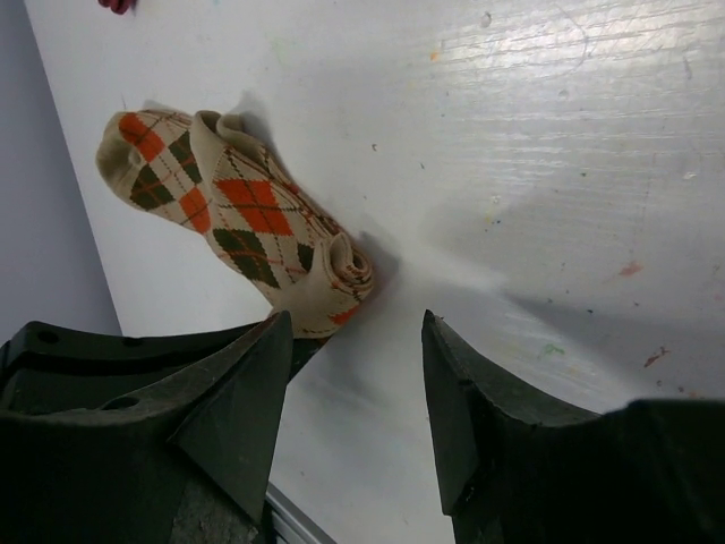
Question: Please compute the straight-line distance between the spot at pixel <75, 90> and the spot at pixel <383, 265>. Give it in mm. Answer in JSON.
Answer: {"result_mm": 423}

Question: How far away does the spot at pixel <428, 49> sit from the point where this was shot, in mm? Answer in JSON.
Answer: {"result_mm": 150}

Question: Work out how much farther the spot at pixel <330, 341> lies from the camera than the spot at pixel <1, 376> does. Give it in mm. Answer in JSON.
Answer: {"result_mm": 79}

